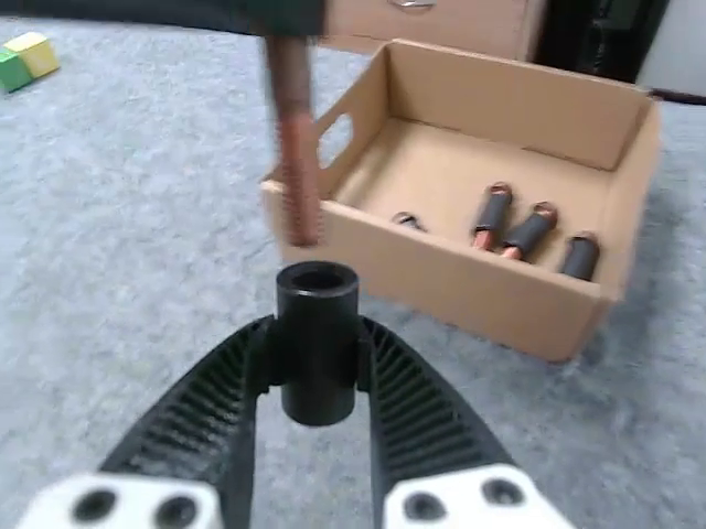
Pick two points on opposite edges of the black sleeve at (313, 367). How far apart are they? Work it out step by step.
True size ~ 4.3 cm
Edge pixels: (313, 261), (313, 425)
Size in the image = 425 - 261 = 164 px
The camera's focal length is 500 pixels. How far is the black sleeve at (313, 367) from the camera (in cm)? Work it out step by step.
Depth = focal length * true size / size in the image = 500 * 4.3 / 164 = 13.1 cm
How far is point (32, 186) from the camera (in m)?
0.42
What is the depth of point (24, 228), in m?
0.39
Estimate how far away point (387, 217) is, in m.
0.35
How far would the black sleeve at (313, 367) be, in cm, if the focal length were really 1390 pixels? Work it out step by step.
Depth = focal length * true size / size in the image = 1390 * 4.3 / 164 = 36.4 cm
